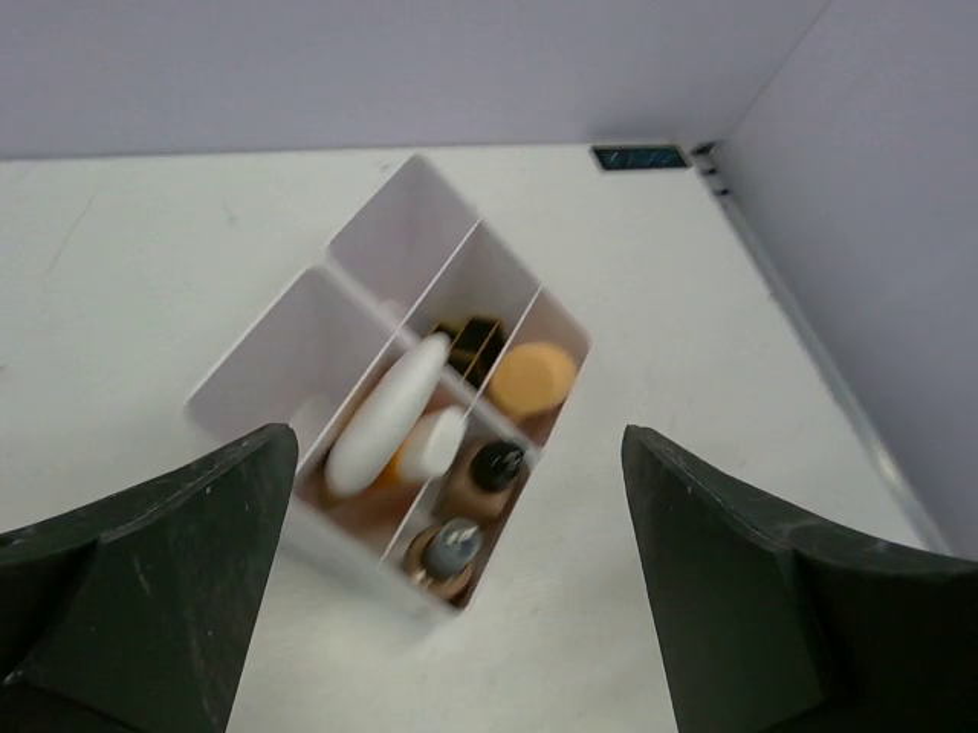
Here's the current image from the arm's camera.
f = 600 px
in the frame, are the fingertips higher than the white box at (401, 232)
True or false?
False.
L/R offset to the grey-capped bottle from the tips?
Left 0.3 inches.
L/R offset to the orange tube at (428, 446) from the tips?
Left 0.7 inches.
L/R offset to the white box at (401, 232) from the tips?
Left 1.6 inches.
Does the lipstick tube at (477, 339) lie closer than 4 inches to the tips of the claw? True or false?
False.
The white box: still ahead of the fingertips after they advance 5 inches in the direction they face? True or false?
True.
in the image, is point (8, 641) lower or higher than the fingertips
Lower.
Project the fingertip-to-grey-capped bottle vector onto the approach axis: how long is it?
1.1 inches.
